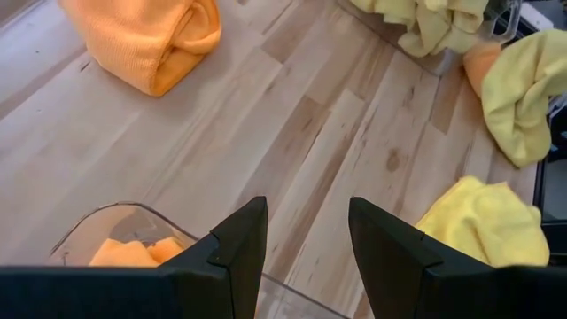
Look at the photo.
Toward the topmost orange towel located at [151, 36], does the yellow towel located at [479, 220] need to move up or down in the image? up
Left or right: which way does the yellow towel located at [479, 220] travel to reach the topmost orange towel located at [151, 36] in this shot? left
